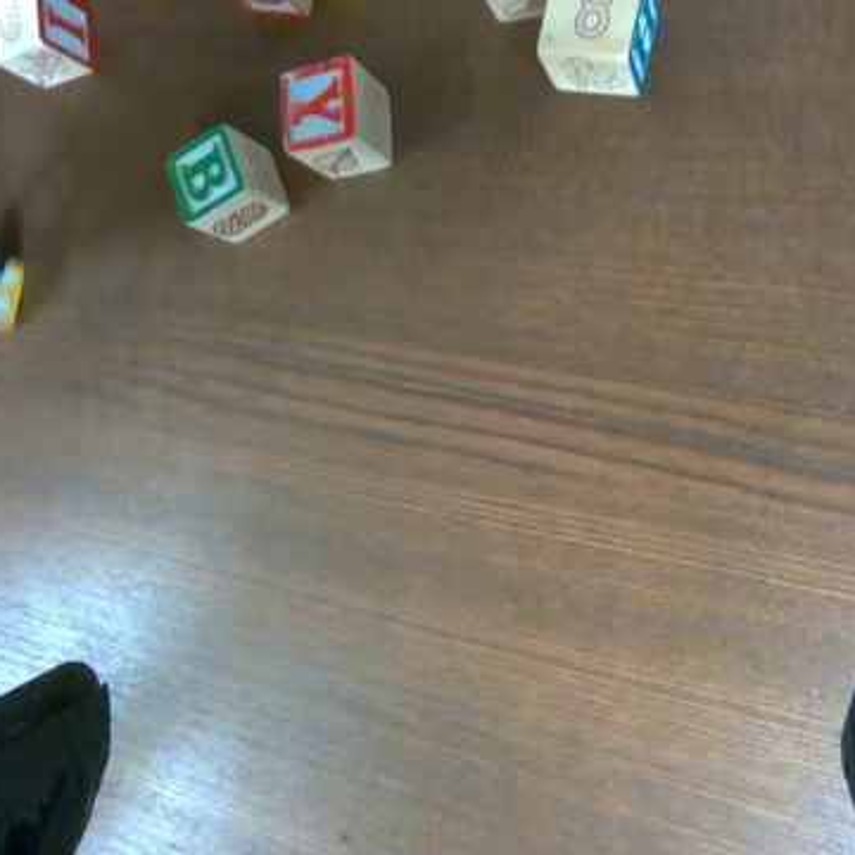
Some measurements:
How far off is the green-faced cube @ column 229, row 191 from whoever took this picture?
Answer:
29.5cm.
Edge to edge, how wide is the pale block @ column 333, row 98?
Answer:
4.1cm.
Before I do anything, I need to know how wide the green-faced cube @ column 229, row 191 is.
Answer:
4.1cm.
distance camera the pale block @ column 333, row 98
Answer:
28.1cm.
